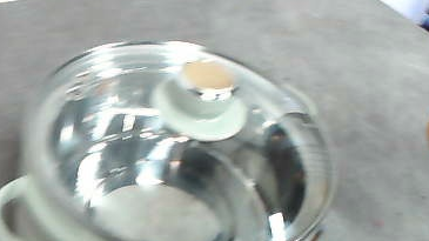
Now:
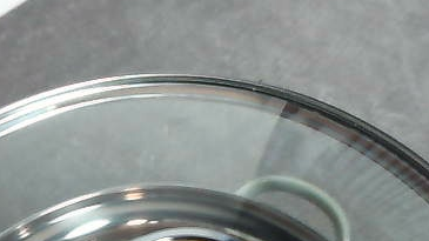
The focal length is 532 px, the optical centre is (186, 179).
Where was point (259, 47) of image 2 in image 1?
[293, 60]
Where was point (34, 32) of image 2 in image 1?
[144, 1]
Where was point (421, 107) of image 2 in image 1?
[391, 128]
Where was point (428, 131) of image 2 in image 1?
[390, 142]
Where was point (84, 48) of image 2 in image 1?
[174, 21]
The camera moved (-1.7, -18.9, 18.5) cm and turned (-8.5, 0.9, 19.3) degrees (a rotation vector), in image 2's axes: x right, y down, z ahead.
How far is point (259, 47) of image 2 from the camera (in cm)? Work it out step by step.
Same point in image 1: (293, 60)
Lens distortion: small
Corrected for the turn = (293, 60) rotated by (8.5, -0.9, -19.3) degrees = (229, -54)
Shift in y = -54 - 47 = -101 px
Pixels from centre = -54 - 179 = -233 px
Depth = (focal length · move down - pixels from centre · move ahead) / shift = (532 · (-18.9) - (-233) · 18.5) / (-101) = (-10054.8 - (-4310.5)) / (-101) = -5744.3 / (-101) = 56.9 cm
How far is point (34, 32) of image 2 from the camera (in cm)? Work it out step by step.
Same point in image 1: (144, 1)
Lens distortion: small
Corrected for the turn = (144, 1) rotated by (8.5, -0.9, -19.3) degrees = (59, -63)
Shift in y = -63 - 32 = -95 px
Pixels from centre = -63 - 179 = -242 px
Depth = (focal length · move down - pixels from centre · move ahead) / shift = (532 · (-18.9) - (-242) · 18.5) / (-95) = (-10054.8 - (-4477)) / (-95) = -5577.8 / (-95) = 58.7 cm
